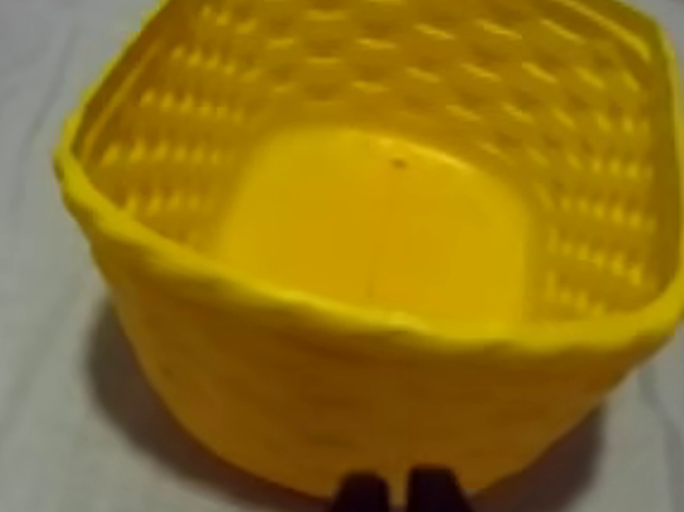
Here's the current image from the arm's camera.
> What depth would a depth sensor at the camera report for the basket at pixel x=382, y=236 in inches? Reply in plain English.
Somewhere near 15.1in.
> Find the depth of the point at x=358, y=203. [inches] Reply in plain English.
15.6in.
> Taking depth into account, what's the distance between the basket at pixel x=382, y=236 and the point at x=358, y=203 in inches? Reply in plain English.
It's about 0.8in.
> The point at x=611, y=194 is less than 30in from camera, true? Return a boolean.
true
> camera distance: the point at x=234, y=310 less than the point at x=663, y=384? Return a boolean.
true
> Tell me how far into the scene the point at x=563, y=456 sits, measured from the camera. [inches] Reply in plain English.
12.7in from the camera.
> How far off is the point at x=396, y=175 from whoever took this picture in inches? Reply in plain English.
Around 16.3in.
